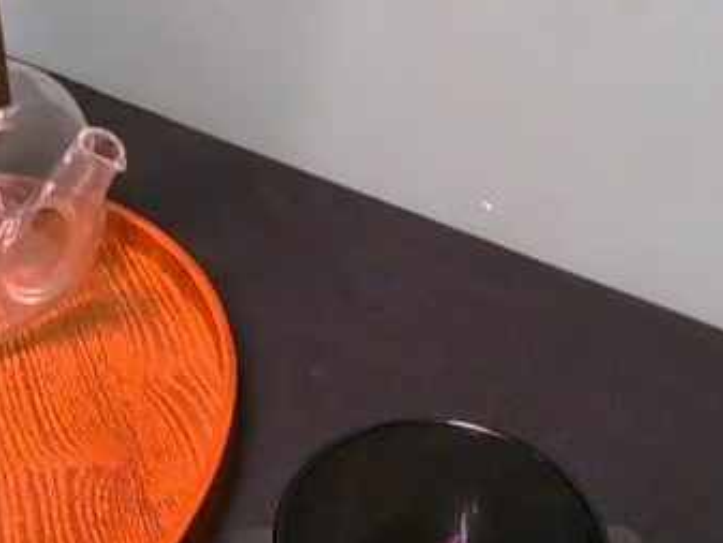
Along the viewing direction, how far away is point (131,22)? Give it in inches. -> Roughly 20.6 inches.
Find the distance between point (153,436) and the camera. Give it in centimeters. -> Depth: 27.2 centimeters.
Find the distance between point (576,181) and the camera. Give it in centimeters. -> I'd say 38.1 centimeters.
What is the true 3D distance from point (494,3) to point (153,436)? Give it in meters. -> ~0.235 meters
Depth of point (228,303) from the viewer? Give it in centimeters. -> Maybe 35.0 centimeters.
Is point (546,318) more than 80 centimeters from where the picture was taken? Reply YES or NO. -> NO
